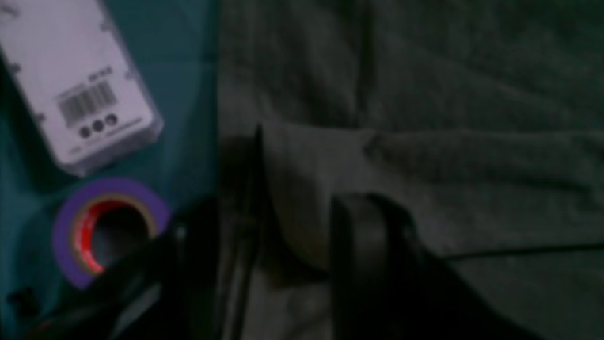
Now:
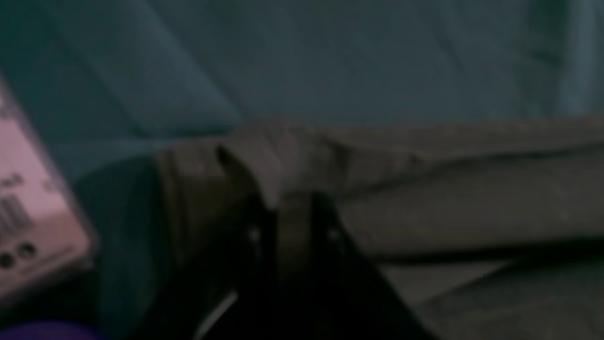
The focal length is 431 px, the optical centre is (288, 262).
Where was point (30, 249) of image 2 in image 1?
[113, 118]
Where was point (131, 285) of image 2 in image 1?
[185, 160]
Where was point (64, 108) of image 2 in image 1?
[149, 30]
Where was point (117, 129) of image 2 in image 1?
[183, 43]
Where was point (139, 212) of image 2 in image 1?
[195, 105]
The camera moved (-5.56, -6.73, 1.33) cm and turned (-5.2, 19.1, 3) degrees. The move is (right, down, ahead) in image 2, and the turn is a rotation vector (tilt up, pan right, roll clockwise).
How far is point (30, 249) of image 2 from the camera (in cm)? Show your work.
In image 1: (113, 118)
Lens distortion: small
With the camera's turn undone = (113, 118) rotated by (5.2, -19.1, -3) degrees = (-114, 48)
Parallax in y = 48 - 249 = -201 px
Pixels from centre = 48 - 262 = -214 px
Depth = (focal length × move down - pixels from centre × move ahead) / parallax = (431 × (-6.73) - (-214) × 1.33) / (-201) = (-2900.63 - (-284.62)) / (-201) = -2616.01 / (-201) = 13.0 cm
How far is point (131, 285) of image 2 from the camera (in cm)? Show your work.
In image 1: (185, 160)
Lens distortion: small
With the camera's turn undone = (185, 160) rotated by (5.2, -19.1, -3) degrees = (-1, 108)
Parallax in y = 108 - 285 = -177 px
Pixels from centre = 108 - 262 = -154 px
Depth = (focal length × move down - pixels from centre × move ahead) / parallax = (431 × (-6.73) - (-154) × 1.33) / (-177) = (-2900.63 - (-204.82)) / (-177) = -2695.81 / (-177) = 15.2 cm
